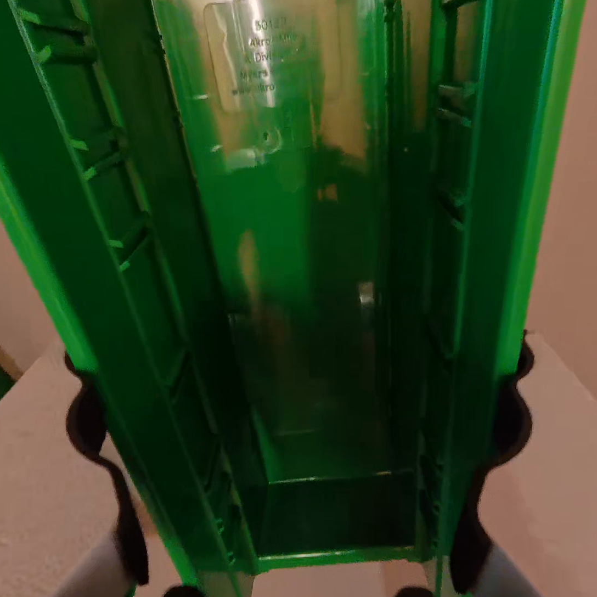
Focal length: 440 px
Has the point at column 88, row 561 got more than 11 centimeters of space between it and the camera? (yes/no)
no
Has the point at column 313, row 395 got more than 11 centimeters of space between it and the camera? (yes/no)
yes
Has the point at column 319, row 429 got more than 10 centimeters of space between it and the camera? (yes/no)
yes
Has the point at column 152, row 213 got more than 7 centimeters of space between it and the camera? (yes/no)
yes
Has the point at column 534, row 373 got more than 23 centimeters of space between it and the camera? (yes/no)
no
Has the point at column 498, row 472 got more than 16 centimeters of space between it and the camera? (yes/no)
no
